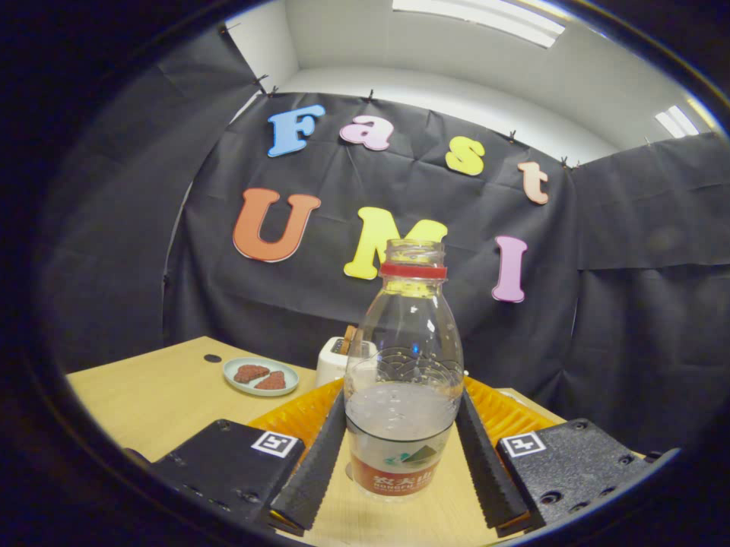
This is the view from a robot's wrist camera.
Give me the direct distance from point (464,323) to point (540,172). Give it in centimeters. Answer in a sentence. The 3D distance between point (464,323) and point (540,172) comes to 102.3 cm.
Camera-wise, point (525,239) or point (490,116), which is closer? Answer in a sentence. Comparing point (525,239) with point (490,116), the nearer to the camera is point (525,239).
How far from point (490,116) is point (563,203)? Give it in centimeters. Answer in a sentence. The Euclidean distance from point (563,203) to point (490,116) measures 74.5 cm.
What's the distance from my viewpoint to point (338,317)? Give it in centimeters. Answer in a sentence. From the lens, point (338,317) is about 83.3 cm away.
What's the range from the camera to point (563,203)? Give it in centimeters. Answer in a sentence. Along the camera's viewing axis, point (563,203) is 96.0 cm out.
